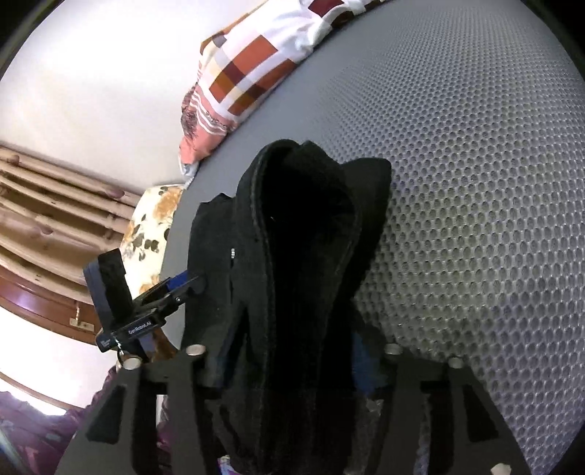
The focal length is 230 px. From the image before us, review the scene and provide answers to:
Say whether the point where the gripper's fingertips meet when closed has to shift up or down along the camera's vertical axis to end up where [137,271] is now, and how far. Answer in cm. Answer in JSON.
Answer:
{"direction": "down", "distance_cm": 6.4}

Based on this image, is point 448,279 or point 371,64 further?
point 371,64

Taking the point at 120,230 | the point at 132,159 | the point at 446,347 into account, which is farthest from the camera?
the point at 120,230

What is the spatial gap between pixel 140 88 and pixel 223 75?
1.410 feet

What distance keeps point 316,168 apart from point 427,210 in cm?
6.2

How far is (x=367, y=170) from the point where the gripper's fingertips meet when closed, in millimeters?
98

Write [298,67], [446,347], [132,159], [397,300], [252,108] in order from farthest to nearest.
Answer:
1. [132,159]
2. [252,108]
3. [298,67]
4. [397,300]
5. [446,347]

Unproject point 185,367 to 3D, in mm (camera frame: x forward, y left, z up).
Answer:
(63, 36, -41)

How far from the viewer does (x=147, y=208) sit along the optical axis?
3.021 feet

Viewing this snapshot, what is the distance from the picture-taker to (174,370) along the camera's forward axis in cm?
6.2

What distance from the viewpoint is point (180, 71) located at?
1.451 ft

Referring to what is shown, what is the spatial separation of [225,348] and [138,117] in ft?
3.035

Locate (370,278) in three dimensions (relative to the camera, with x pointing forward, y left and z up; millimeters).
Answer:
(118, -44, -17)

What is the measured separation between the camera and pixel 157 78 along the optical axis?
1.475ft

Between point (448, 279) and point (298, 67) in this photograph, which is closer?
point (448, 279)

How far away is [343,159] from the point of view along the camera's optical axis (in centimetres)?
16.4

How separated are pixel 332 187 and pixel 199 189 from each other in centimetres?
55.6

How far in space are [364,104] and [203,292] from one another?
10.17 inches

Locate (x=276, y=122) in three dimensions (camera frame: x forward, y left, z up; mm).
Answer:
(293, 20, 183)

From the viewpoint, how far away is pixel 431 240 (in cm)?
9.6

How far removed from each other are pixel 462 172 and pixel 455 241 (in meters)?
0.038

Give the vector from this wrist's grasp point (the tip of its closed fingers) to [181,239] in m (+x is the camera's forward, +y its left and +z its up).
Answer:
(0.447, 0.305, 0.061)

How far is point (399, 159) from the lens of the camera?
0.401 feet

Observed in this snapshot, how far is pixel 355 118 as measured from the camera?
0.164m

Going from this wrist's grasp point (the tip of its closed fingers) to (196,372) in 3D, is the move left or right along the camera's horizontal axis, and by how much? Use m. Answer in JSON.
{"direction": "left", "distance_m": 0.034}

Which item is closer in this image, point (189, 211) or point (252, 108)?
point (252, 108)

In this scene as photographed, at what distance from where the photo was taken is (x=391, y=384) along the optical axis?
57 millimetres
